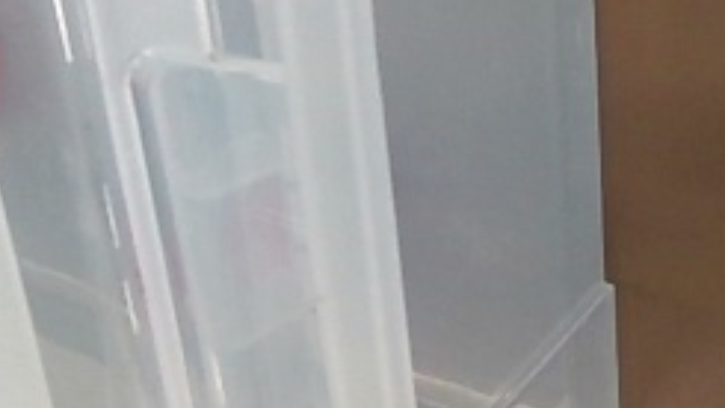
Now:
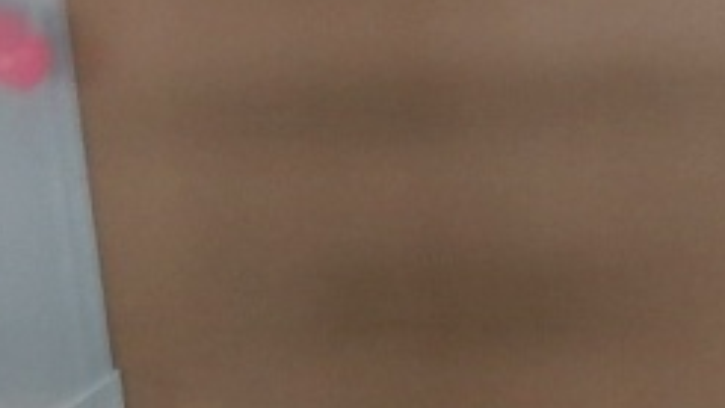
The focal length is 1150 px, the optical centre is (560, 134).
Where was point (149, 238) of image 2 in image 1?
[682, 100]
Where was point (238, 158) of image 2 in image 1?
out of view
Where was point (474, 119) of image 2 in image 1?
out of view
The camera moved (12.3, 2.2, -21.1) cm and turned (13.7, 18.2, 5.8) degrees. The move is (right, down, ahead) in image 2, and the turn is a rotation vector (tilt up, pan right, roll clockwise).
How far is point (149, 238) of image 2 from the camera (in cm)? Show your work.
Same point in image 1: (682, 100)
Lens distortion: small
Without the rotation = (682, 100) rotated by (-13.7, -18.2, -5.8) degrees = (320, 389)
Shift in x = 320 - 149 = 171 px
Pixels from centre = 320 - 560 = -240 px
Depth = (focal length · move right - pixels from centre · move ahead) / shift = (1150 · 12.3 - (-240) · (-21.1)) / 171 = (14145 - 5064) / 171 = 9081 / 171 = 53.1 cm
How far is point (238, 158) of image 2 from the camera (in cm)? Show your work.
Same point in image 1: out of view, so can't triangulate
Estimated depth ≈ 50.9 cm
